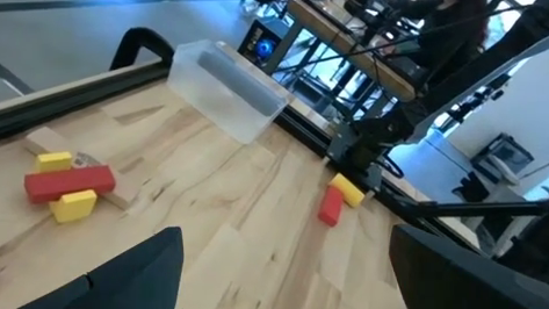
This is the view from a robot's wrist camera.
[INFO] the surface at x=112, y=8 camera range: 276 centimeters
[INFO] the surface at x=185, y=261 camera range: 38 centimeters
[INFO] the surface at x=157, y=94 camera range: 58 centimeters
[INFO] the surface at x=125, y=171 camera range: 42 centimeters
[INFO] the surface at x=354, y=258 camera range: 56 centimeters
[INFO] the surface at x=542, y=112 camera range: 492 centimeters
